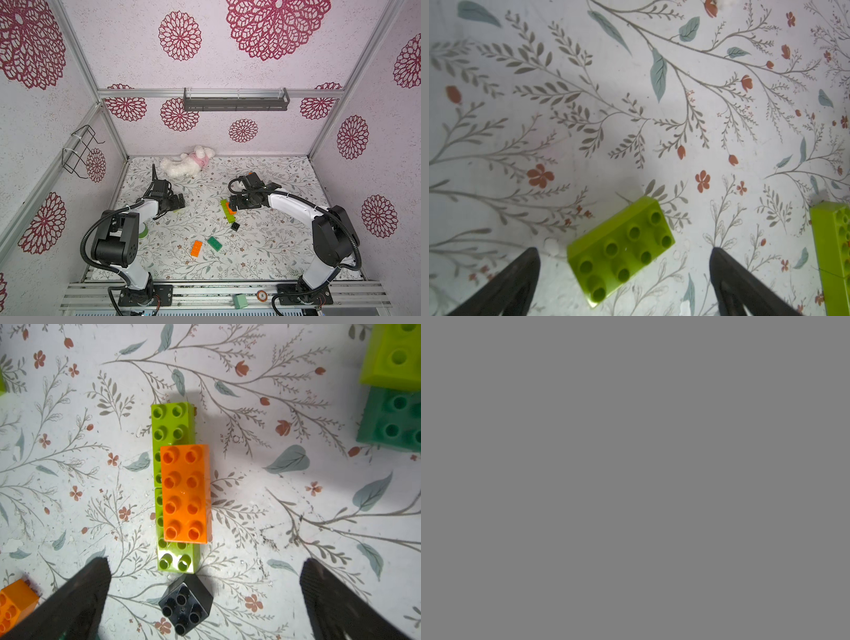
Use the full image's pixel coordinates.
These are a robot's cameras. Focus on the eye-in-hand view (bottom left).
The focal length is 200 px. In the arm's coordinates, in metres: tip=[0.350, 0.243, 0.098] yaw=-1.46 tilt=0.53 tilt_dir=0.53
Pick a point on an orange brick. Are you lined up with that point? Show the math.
Orange brick: pixel (186, 494)
Where the gripper would land: (229, 520)
Offset right in the picture ≈ -0.024 m
Offset up in the picture ≈ 0.026 m
Picture right, in the arm's axes = (cos(yaw), sin(yaw)) = (cos(-1.46), sin(-1.46)) = (0.111, -0.994)
Picture up, in the arm's axes = (-sin(yaw), cos(yaw)) = (0.994, 0.111)
Move = offset right * picture right + offset up * picture up = -0.024 * (0.111, -0.994) + 0.026 * (0.994, 0.111) = (0.023, 0.027) m
New position = tip + move = (0.350, 0.243) + (0.023, 0.027) = (0.373, 0.270) m
Length of the move = sqrt(0.023^2 + 0.027^2) = 0.035 m
Lined up (within 0.02 m)? 0.035 >= 0.02, so no
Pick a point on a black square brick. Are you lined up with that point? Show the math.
Black square brick: pixel (186, 604)
Where the gripper would land: (229, 520)
Offset right in the picture ≈ -0.032 m
Offset up in the picture ≈ -0.063 m
Picture right, in the arm's axes = (cos(yaw), sin(yaw)) = (cos(-1.46), sin(-1.46)) = (0.111, -0.994)
Picture up, in the arm's axes = (-sin(yaw), cos(yaw)) = (0.994, 0.111)
Move = offset right * picture right + offset up * picture up = -0.032 * (0.111, -0.994) + (-0.063) * (0.994, 0.111) = (-0.066, 0.025) m
New position = tip + move = (0.350, 0.243) + (-0.066, 0.025) = (0.284, 0.268) m
Length of the move = sqrt((-0.066)^2 + 0.025^2) = 0.071 m
Lined up (within 0.02 m)? 0.071 >= 0.02, so no
